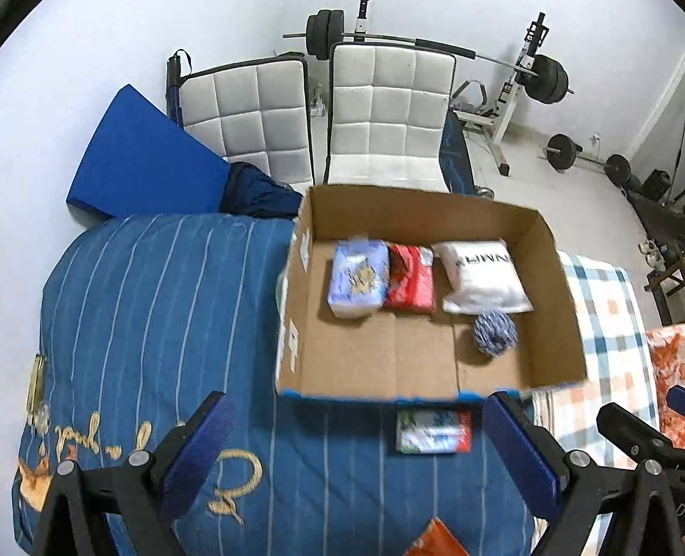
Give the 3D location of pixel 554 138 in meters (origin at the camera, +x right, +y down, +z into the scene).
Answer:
(1.397, -0.994, 1.521)

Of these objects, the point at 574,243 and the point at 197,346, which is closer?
the point at 197,346

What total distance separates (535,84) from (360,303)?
1.644m

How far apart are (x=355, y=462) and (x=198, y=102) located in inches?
37.38

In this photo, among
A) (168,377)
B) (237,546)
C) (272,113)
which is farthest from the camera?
(272,113)

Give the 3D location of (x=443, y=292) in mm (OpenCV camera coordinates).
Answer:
(143, 19, 414)

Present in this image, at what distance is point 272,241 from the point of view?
0.455 m

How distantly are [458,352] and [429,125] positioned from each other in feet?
2.742

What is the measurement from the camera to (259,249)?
44.7cm

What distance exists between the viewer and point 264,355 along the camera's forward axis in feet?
1.217

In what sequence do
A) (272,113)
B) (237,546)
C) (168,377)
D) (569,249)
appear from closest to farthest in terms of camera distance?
(237,546), (168,377), (272,113), (569,249)

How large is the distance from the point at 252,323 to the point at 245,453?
0.560 feet

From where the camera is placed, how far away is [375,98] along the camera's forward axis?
0.835m

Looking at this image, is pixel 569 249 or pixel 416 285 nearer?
pixel 416 285

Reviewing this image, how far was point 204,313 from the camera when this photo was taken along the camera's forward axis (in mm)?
395

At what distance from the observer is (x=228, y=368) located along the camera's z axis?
0.360 metres

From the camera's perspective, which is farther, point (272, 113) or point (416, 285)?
point (272, 113)

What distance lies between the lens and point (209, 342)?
376mm

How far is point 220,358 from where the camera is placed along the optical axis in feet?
1.200

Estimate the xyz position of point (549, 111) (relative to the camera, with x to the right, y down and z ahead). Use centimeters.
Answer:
(136.7, -118.8, 148.1)

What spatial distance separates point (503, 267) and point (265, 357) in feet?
1.112

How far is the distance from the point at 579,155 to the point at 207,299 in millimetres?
2614

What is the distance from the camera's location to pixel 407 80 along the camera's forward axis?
781mm
